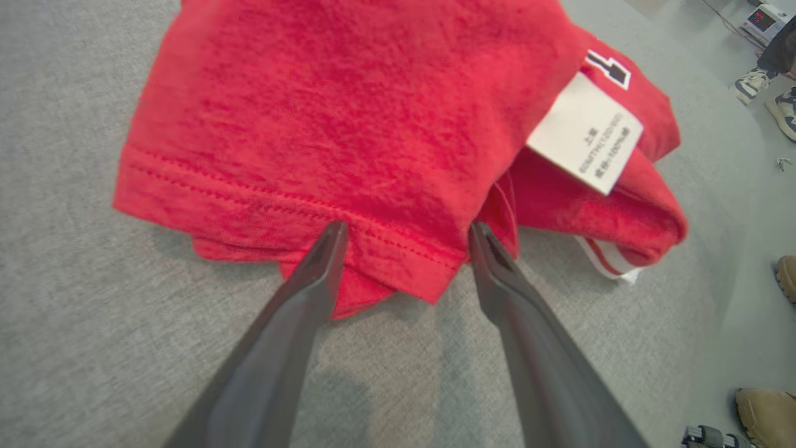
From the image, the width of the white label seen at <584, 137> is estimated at 2.8 cm.
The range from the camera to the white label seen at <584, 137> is 9.3 cm.
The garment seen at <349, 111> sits 9.0 cm from the camera.
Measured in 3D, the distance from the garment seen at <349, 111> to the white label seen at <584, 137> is 7.3 cm.
